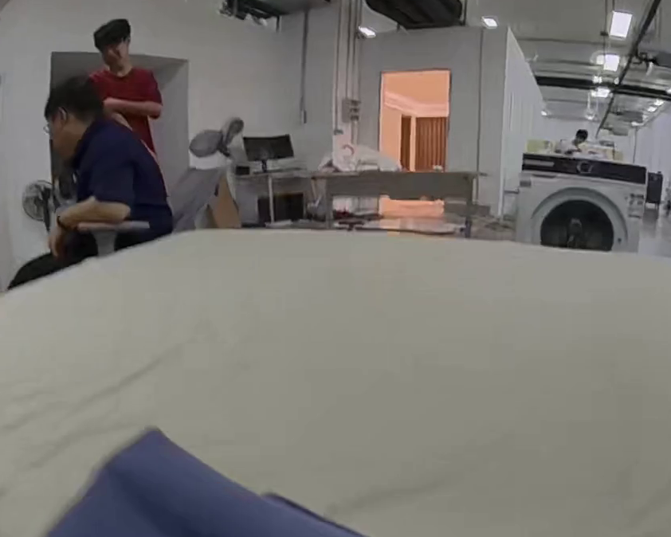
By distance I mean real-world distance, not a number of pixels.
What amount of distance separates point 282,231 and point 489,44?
6.484 m

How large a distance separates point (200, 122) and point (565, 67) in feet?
20.534

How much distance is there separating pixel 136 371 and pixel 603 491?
41.2cm

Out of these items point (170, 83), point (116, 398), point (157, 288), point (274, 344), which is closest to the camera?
point (116, 398)

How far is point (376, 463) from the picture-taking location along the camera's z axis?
0.252 metres

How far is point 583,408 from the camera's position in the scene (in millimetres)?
283

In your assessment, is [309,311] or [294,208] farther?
[294,208]

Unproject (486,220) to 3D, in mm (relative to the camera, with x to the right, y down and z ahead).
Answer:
(2110, -749, 6306)

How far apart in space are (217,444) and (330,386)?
104 millimetres

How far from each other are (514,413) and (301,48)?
7551 mm

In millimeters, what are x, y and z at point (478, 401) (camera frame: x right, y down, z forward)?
(104, 96, 309)

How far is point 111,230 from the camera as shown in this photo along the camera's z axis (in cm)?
148.5

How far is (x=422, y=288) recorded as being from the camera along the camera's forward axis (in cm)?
62.5

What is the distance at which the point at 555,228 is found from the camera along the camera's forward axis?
6.751 feet

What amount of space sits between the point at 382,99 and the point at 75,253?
6.596 meters

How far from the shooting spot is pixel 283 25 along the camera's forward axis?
6938 mm

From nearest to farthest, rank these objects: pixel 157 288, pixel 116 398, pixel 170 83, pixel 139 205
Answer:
pixel 116 398, pixel 157 288, pixel 139 205, pixel 170 83

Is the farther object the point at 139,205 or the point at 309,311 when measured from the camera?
the point at 139,205

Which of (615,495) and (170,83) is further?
(170,83)

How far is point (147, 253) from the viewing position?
3.793 ft

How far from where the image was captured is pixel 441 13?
6.080 meters

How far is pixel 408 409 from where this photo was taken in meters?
0.309

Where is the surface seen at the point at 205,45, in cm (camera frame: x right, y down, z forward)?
(-185.4, -301.4, 567.9)
